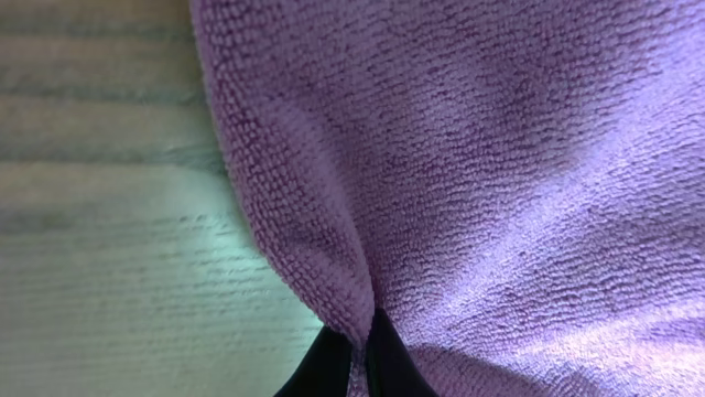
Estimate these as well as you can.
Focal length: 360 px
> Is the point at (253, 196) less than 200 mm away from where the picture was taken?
yep
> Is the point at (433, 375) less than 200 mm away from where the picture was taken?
yep
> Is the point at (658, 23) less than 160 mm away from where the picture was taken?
yep
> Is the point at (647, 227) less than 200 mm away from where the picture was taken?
yep
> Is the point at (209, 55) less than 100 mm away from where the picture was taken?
yep
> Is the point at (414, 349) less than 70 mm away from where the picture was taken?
nope
